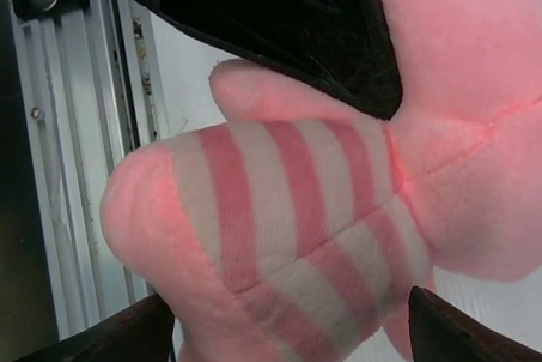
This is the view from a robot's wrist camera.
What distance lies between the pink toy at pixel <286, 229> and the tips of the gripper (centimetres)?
3.7
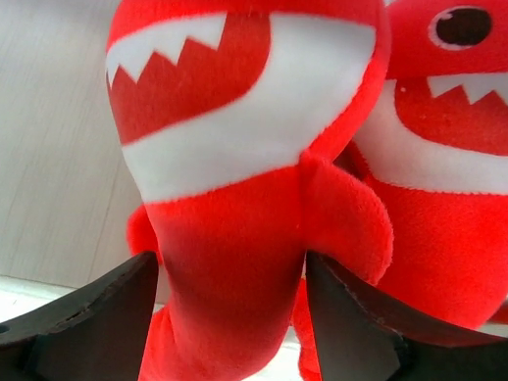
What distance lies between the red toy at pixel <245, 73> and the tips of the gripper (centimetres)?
6.8
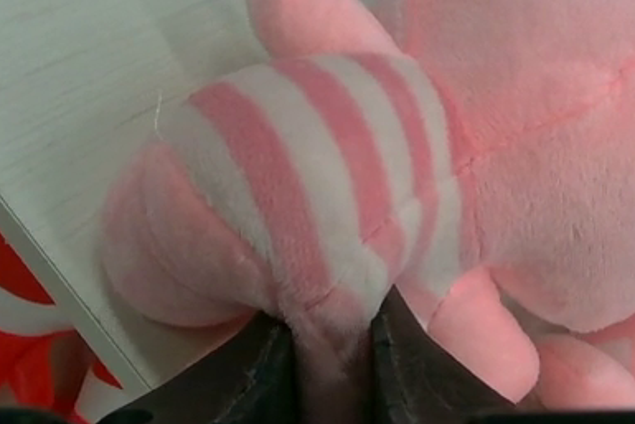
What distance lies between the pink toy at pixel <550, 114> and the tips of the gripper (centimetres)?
6.2
